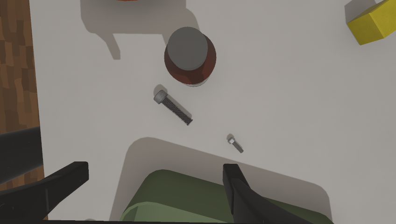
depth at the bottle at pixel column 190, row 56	13.7 centimeters
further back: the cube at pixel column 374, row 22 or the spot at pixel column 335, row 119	the spot at pixel column 335, row 119
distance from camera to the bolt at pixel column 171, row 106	25.0 centimeters
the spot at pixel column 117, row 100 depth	26.4 centimeters
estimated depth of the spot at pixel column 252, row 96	26.1 centimeters
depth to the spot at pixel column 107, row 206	28.0 centimeters
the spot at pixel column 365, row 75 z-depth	25.6 centimeters
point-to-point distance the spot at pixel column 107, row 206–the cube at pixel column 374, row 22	43.0 centimeters
